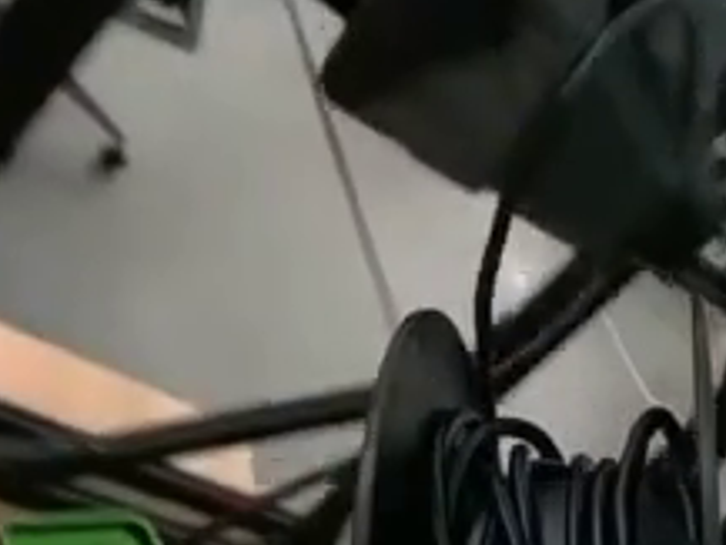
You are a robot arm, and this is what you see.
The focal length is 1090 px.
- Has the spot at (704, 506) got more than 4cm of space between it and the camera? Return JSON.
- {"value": true}
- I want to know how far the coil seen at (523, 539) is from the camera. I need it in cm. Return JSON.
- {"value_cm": 12}
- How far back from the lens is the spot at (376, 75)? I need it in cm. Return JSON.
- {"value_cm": 21}
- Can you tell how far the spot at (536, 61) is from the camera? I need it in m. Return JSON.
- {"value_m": 0.20}
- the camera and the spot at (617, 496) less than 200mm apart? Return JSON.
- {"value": true}
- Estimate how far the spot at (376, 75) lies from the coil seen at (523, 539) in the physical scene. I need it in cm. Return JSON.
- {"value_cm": 12}
